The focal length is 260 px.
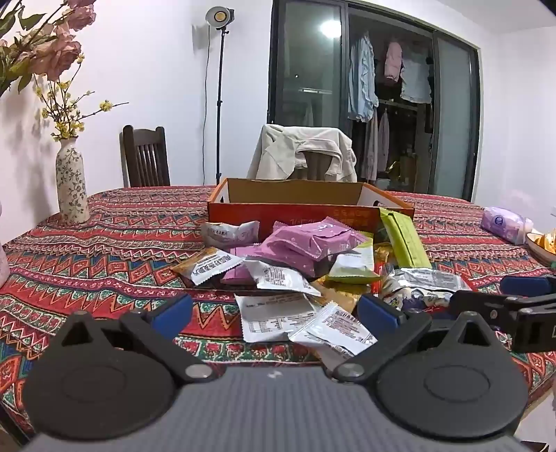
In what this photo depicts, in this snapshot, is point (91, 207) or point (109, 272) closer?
point (109, 272)

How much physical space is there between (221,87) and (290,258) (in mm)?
1872

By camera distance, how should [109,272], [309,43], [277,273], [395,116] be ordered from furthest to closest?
[395,116], [309,43], [109,272], [277,273]

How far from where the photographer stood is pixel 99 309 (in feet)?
0.707

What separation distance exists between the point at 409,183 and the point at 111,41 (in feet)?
13.777

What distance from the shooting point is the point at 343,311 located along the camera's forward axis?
221 millimetres

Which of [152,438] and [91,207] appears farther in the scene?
[91,207]

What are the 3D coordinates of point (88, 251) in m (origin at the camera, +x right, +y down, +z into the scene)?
(-0.298, 0.032, 0.335)

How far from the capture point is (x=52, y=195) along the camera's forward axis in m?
0.471

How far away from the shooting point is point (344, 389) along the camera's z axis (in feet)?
0.170

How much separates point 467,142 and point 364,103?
49.51 inches

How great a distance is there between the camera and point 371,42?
7.354ft

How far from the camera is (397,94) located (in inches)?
109.38

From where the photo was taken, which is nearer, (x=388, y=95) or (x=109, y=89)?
(x=109, y=89)

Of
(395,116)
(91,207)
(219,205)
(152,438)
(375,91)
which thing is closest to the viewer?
(152,438)

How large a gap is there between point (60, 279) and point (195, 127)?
1.677m

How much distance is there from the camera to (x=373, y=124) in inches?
116.96

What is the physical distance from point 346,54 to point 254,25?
0.832 meters

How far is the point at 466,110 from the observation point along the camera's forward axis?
201.9 cm

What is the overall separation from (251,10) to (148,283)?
227.6 centimetres

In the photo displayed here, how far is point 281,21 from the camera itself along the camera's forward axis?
1.693m

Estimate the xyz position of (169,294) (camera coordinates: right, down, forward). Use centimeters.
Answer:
(-11.7, 6.9, 26.3)

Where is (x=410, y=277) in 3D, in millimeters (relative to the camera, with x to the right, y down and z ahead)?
(136, 46, 234)
